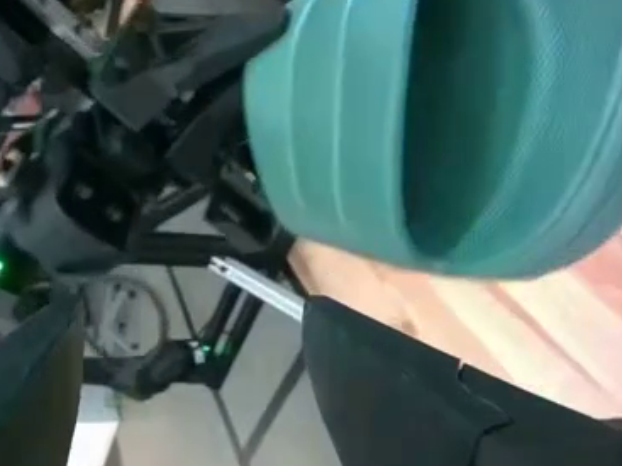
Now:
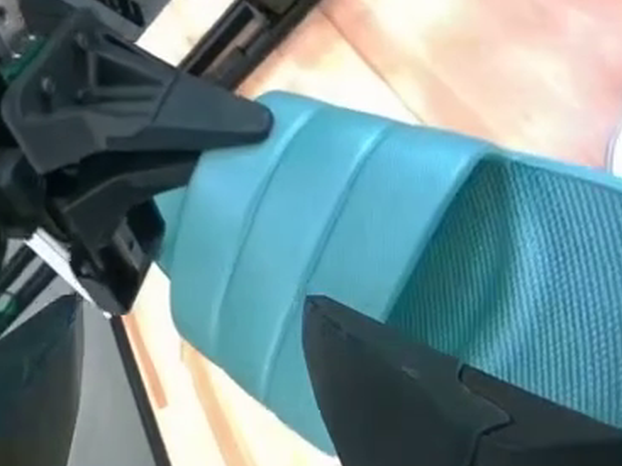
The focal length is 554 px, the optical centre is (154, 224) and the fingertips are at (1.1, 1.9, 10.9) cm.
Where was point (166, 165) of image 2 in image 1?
[228, 89]
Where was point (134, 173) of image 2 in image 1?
[210, 107]
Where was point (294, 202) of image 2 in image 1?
[313, 71]
